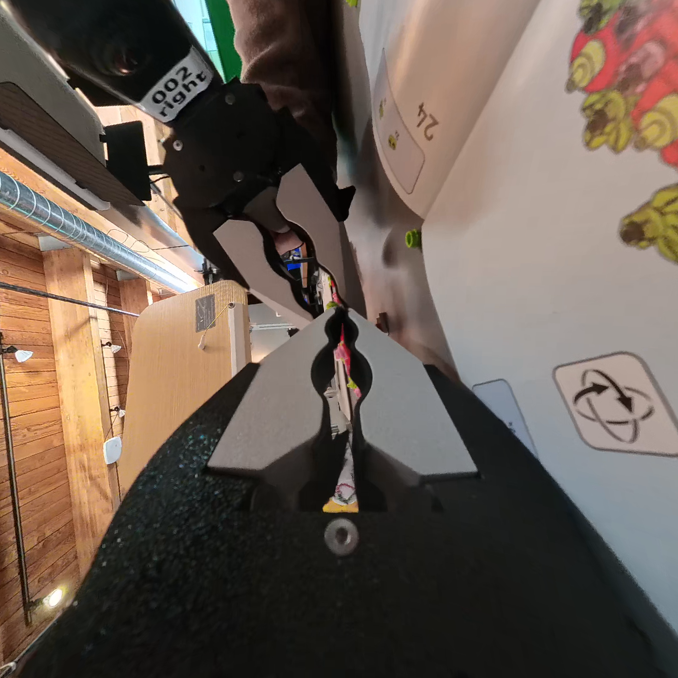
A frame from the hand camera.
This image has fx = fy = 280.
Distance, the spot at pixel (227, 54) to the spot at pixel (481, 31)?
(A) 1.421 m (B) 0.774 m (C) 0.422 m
C
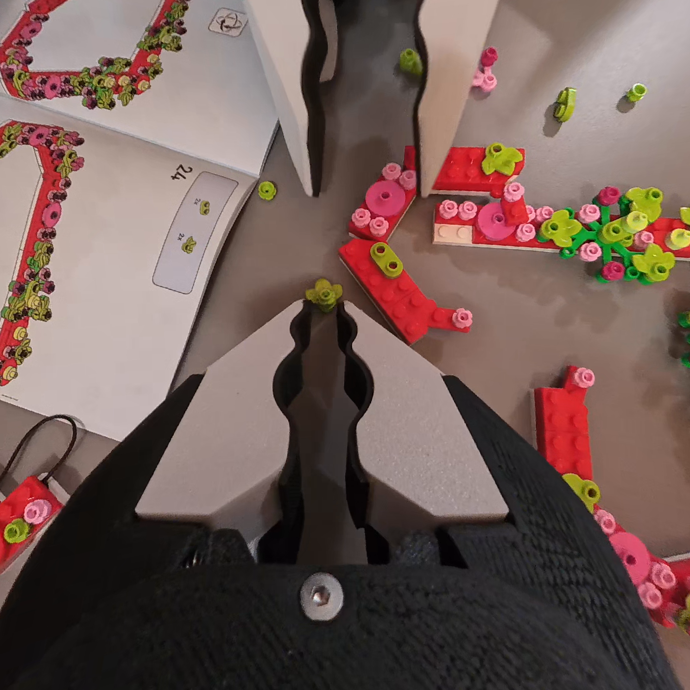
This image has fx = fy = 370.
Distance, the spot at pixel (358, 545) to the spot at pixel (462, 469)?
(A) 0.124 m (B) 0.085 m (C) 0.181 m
B
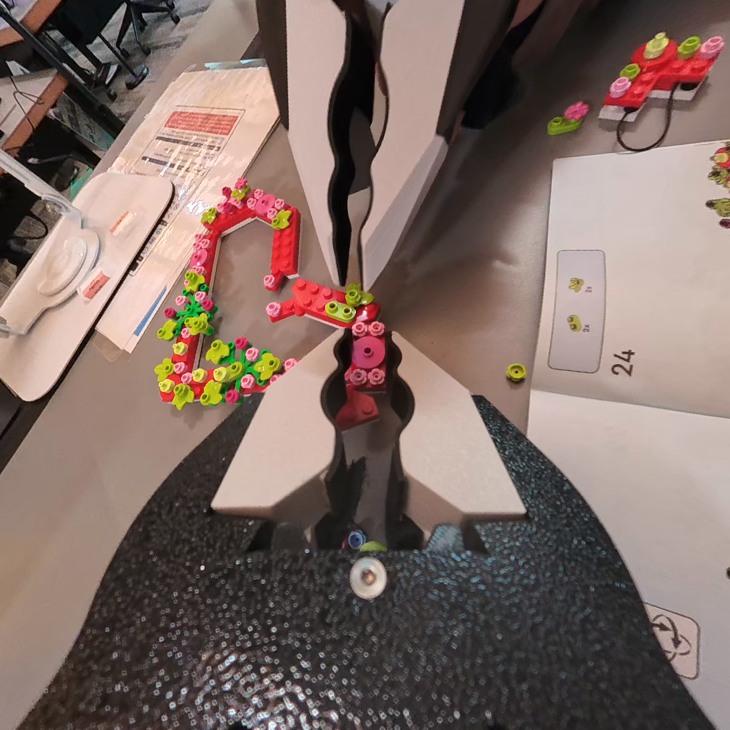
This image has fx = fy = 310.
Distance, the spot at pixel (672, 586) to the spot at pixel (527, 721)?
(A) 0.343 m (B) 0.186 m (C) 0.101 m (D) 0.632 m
C
